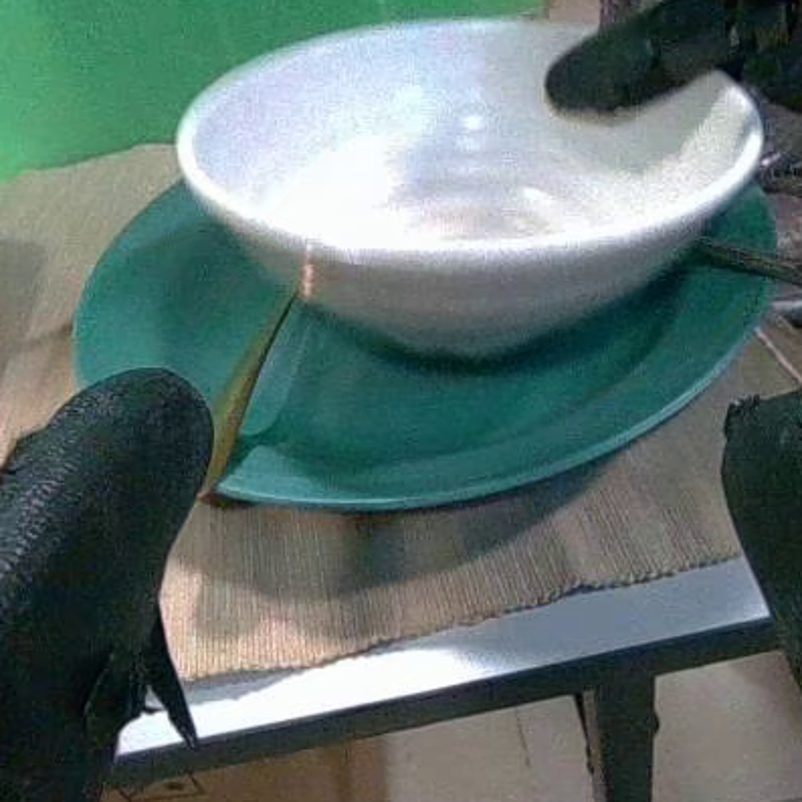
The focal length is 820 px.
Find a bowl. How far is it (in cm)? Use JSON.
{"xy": [394, 168], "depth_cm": 30.1}
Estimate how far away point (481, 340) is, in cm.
22.3
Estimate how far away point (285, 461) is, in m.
0.210
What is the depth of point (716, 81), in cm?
22.3
